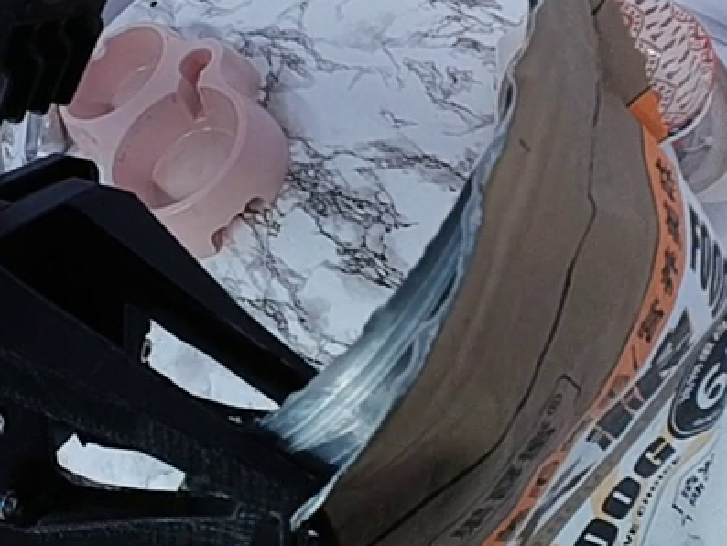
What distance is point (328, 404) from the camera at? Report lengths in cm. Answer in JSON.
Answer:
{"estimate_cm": 10.0}
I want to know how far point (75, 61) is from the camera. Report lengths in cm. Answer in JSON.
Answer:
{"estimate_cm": 11.4}
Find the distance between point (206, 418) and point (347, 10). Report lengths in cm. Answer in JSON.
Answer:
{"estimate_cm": 55.0}
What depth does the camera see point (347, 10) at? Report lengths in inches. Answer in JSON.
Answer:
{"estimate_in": 22.7}
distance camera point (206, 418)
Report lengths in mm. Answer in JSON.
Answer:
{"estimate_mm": 102}
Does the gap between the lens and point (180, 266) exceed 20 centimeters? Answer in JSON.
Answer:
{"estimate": false}
